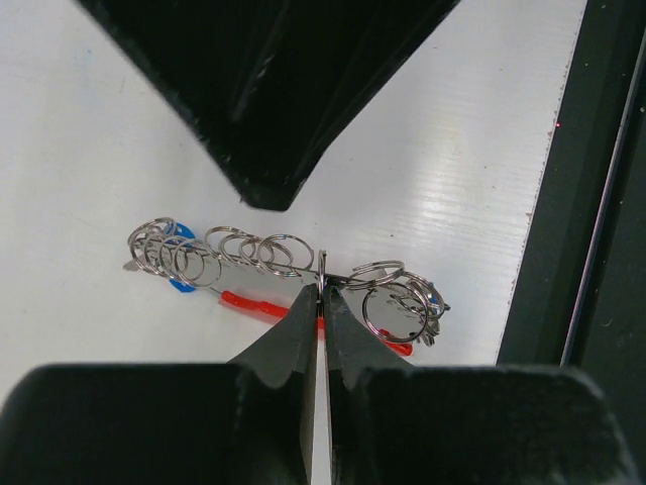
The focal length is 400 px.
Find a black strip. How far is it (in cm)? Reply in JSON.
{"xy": [611, 32], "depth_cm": 20.8}
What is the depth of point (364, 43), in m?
0.078
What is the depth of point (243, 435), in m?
0.041
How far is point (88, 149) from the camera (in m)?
0.266
